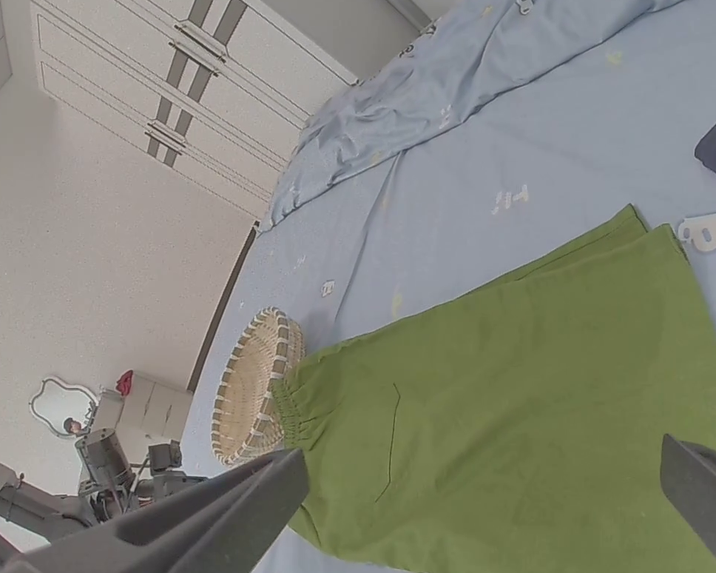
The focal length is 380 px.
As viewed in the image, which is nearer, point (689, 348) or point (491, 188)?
point (689, 348)

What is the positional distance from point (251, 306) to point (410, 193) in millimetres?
667

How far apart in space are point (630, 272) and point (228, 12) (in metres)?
1.498

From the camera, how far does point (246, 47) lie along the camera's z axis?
130.8cm

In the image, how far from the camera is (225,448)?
644mm

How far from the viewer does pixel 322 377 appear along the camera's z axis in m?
0.500

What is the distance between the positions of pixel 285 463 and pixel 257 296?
40.94 inches

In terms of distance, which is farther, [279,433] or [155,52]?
[155,52]

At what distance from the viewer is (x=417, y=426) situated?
0.340 meters

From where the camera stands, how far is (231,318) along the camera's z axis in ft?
4.132

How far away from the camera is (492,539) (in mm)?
224

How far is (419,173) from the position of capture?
618mm

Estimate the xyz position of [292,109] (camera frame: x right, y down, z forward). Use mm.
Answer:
(-300, -725, 1549)

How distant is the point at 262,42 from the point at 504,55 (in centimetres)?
109.8

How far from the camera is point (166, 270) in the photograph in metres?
2.779

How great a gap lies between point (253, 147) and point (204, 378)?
3.833 feet

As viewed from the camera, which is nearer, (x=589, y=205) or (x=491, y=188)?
(x=589, y=205)

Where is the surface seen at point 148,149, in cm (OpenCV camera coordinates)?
(-133.2, -80.1, 226.0)

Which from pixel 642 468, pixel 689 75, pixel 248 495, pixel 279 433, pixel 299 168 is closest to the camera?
pixel 248 495

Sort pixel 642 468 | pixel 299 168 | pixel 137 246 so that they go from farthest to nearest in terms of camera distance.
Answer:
1. pixel 137 246
2. pixel 299 168
3. pixel 642 468

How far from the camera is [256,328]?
752mm

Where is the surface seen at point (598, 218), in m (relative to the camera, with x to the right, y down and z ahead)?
(0.211, -0.060, 0.293)

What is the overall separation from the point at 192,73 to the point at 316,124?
76.5cm
